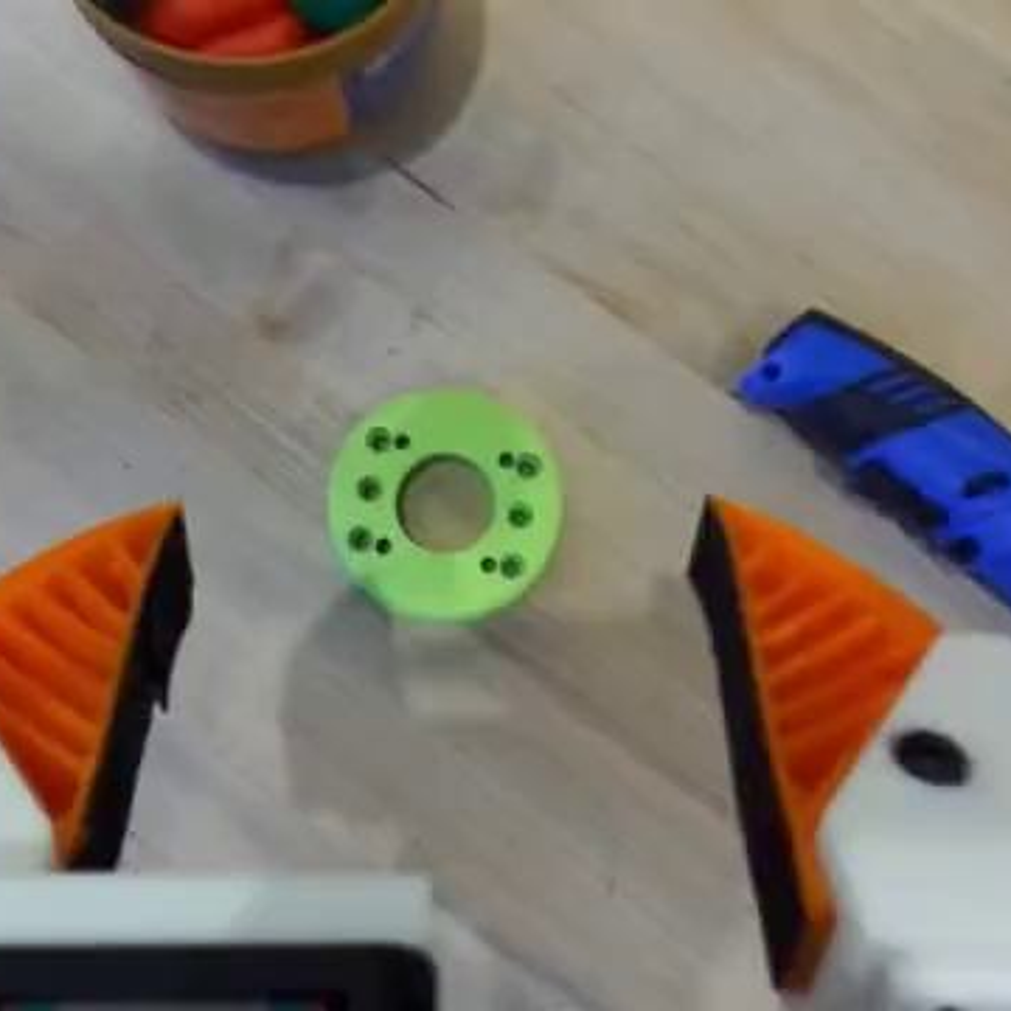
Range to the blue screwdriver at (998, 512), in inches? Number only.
14.4
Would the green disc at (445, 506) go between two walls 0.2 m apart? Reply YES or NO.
YES
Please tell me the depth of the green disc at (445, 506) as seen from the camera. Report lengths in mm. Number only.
405
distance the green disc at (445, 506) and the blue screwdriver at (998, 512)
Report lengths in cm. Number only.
20.0
